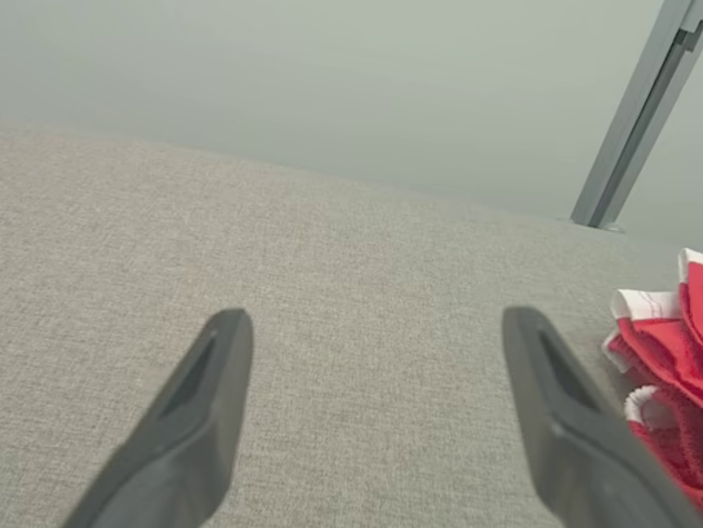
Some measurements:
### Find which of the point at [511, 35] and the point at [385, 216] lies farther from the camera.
I'd go with the point at [511, 35].

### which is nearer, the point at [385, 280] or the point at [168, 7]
Going with the point at [385, 280].

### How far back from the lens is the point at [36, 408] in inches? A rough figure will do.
That's 10 in.

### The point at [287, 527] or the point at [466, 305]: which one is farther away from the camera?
The point at [466, 305] lies farther out.

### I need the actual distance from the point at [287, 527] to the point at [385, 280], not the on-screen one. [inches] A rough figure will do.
approx 7 in

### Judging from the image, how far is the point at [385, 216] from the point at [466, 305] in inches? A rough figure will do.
Looks like 5 in.

